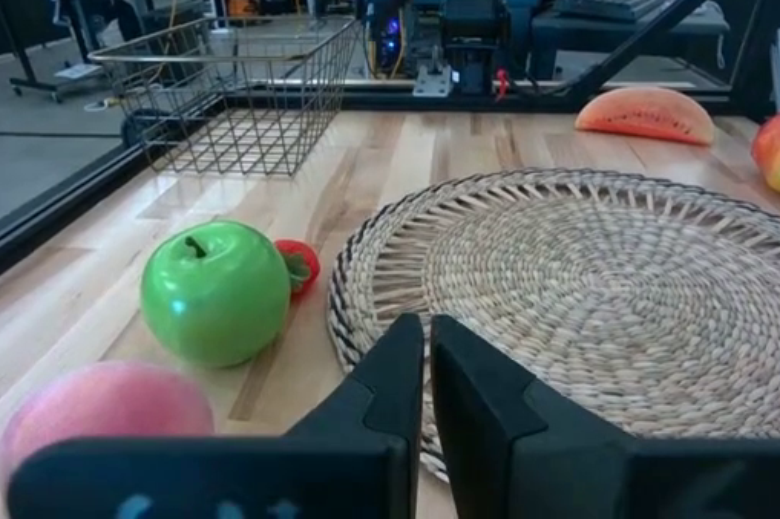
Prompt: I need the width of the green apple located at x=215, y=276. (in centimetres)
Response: 7.1

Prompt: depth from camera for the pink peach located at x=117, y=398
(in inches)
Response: 6.8

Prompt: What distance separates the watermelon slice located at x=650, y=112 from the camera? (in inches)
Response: 20.4

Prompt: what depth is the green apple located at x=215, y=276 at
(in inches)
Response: 9.3

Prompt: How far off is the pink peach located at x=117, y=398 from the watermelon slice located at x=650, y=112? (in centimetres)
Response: 54.7

